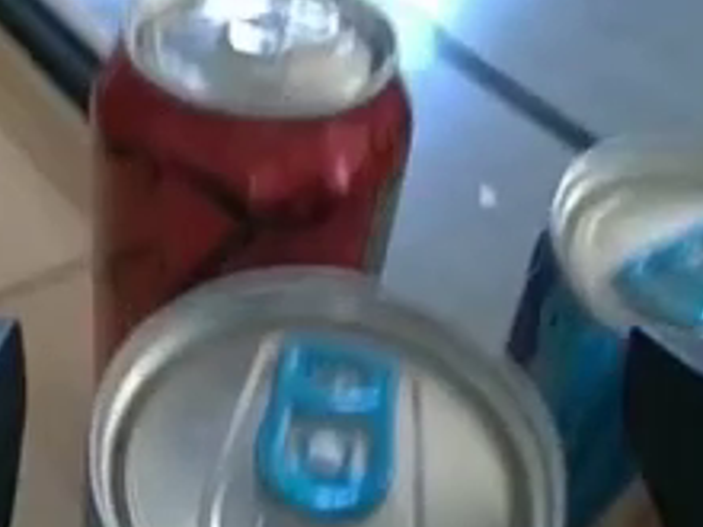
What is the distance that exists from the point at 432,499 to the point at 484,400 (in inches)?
0.64

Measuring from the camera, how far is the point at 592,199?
0.156 m

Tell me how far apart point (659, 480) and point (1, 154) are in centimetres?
37.2

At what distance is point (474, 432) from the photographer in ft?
0.409

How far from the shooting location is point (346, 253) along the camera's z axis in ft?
0.669

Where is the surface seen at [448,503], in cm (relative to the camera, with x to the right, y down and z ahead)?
(1.0, 2.6, 11.7)

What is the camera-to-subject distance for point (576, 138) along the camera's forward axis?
2045mm

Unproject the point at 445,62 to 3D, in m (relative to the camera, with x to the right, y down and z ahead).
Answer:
(0.194, -0.426, 2.187)

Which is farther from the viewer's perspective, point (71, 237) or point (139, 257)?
point (71, 237)

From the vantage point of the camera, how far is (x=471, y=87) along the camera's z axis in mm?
2125

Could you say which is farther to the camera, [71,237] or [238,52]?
[71,237]

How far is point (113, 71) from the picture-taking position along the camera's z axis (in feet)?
0.645

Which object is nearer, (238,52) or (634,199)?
(634,199)

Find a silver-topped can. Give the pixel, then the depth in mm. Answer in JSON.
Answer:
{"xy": [327, 480], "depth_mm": 114}

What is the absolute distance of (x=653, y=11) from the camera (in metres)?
2.463

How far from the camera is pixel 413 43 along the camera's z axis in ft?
7.301

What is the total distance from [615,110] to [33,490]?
199.8 cm

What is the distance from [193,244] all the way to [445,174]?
1.726 metres
